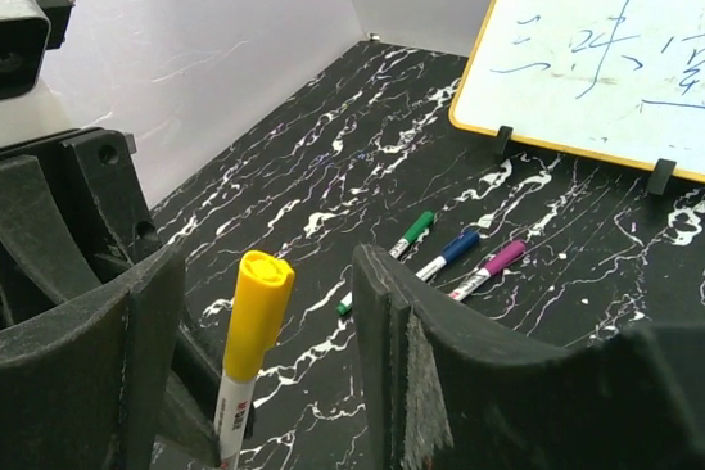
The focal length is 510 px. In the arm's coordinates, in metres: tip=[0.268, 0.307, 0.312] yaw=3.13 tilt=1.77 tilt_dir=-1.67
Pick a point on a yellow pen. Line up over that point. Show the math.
Yellow pen: pixel (263, 275)
Spot straight below the gripper: below the picture
Gap right in the picture ≈ 0.006 m
Gap up in the picture ≈ -0.024 m (as if seen from straight overhead; perspective puts the point's pixel above the landing spot)
Picture right, in the arm's axes = (cos(yaw), sin(yaw)) = (cos(3.13), sin(3.13)) = (-1.000, 0.012)
Picture up, in the arm's axes = (-sin(yaw), cos(yaw)) = (-0.012, -1.000)
Move = gap right * picture right + gap up * picture up = 0.006 * (-1.000, 0.012) + (-0.024) * (-0.012, -1.000) = (-0.006, 0.024) m
New position = tip + move = (0.268, 0.307) + (-0.006, 0.024) = (0.262, 0.331) m
Distance to move = sqrt((-0.006)^2 + 0.024^2) = 0.025 m
Lined up to begin with (within 0.02 m)? 0.025 >= 0.02, so no
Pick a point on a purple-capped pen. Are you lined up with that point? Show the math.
Purple-capped pen: pixel (513, 252)
Spot straight below the gripper: below the picture
Gap right in the picture ≈ 0.117 m
Gap up in the picture ≈ 0.213 m
Picture right, in the arm's axes = (cos(yaw), sin(yaw)) = (cos(3.13), sin(3.13)) = (-1.000, 0.012)
Picture up, in the arm's axes = (-sin(yaw), cos(yaw)) = (-0.012, -1.000)
Move = gap right * picture right + gap up * picture up = 0.117 * (-1.000, 0.012) + 0.213 * (-0.012, -1.000) = (-0.120, -0.212) m
New position = tip + move = (0.268, 0.307) + (-0.120, -0.212) = (0.148, 0.095) m
Distance to move = sqrt((-0.120)^2 + (-0.212)^2) = 0.244 m
Lined up (within 0.02 m)? 0.244 >= 0.02, so no
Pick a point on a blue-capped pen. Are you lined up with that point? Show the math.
Blue-capped pen: pixel (469, 236)
Spot straight below the gripper: below the picture
Gap right in the picture ≈ 0.086 m
Gap up in the picture ≈ 0.242 m
Picture right, in the arm's axes = (cos(yaw), sin(yaw)) = (cos(3.13), sin(3.13)) = (-1.000, 0.012)
Picture up, in the arm's axes = (-sin(yaw), cos(yaw)) = (-0.012, -1.000)
Move = gap right * picture right + gap up * picture up = 0.086 * (-1.000, 0.012) + 0.242 * (-0.012, -1.000) = (-0.089, -0.241) m
New position = tip + move = (0.268, 0.307) + (-0.089, -0.241) = (0.179, 0.066) m
Distance to move = sqrt((-0.089)^2 + (-0.241)^2) = 0.257 m
Lined up (within 0.02 m)? 0.257 >= 0.02, so no
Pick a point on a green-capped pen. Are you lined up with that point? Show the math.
Green-capped pen: pixel (426, 217)
Spot straight below the gripper: below the picture
Gap right in the picture ≈ 0.055 m
Gap up in the picture ≈ 0.285 m
Picture right, in the arm's axes = (cos(yaw), sin(yaw)) = (cos(3.13), sin(3.13)) = (-1.000, 0.012)
Picture up, in the arm's axes = (-sin(yaw), cos(yaw)) = (-0.012, -1.000)
Move = gap right * picture right + gap up * picture up = 0.055 * (-1.000, 0.012) + 0.285 * (-0.012, -1.000) = (-0.058, -0.284) m
New position = tip + move = (0.268, 0.307) + (-0.058, -0.284) = (0.210, 0.023) m
Distance to move = sqrt((-0.058)^2 + (-0.284)^2) = 0.290 m
Lined up (within 0.02 m)? 0.290 >= 0.02, so no
